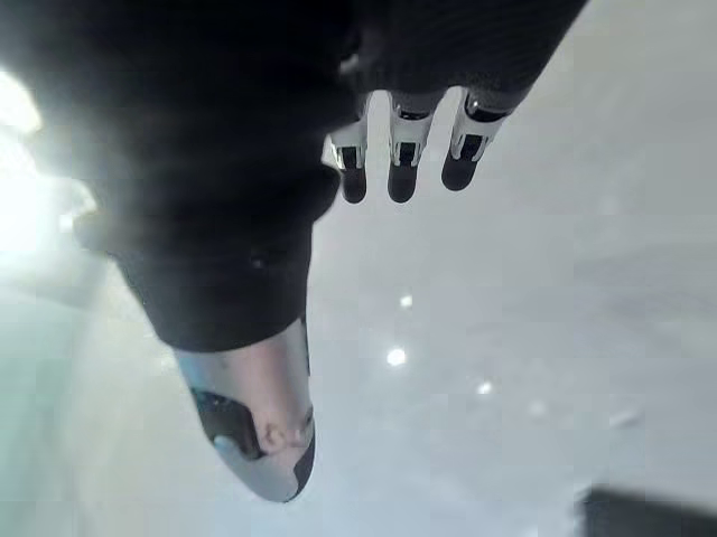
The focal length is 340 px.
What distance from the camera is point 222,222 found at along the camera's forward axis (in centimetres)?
4.9

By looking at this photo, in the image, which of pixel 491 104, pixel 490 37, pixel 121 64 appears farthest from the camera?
pixel 491 104

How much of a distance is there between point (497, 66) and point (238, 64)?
5.2 centimetres

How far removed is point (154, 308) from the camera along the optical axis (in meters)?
0.054

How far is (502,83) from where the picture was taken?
0.074 m

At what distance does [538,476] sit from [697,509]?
46mm

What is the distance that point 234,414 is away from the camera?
0.064 m

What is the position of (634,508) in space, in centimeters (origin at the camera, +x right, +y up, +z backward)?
(9.4, -7.5, -11.0)

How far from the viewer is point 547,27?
0.198 feet

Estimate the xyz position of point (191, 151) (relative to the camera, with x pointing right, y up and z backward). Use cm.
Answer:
(-2.1, 1.7, -4.4)

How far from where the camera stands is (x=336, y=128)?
2.17 inches

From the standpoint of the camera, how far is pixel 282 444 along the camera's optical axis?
0.071 metres

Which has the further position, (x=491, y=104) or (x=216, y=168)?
(x=491, y=104)

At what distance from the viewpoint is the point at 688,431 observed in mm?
110

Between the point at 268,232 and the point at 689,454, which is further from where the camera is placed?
the point at 689,454

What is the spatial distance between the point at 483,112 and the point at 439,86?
56mm

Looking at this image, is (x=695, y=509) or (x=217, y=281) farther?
(x=695, y=509)

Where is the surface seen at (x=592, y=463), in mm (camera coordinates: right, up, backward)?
(87, -66, -121)

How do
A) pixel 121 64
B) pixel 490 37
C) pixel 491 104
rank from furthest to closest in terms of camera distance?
pixel 491 104
pixel 490 37
pixel 121 64

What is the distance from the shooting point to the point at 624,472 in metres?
0.115

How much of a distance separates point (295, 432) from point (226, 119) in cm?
6.0

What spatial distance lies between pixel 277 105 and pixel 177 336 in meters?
0.040
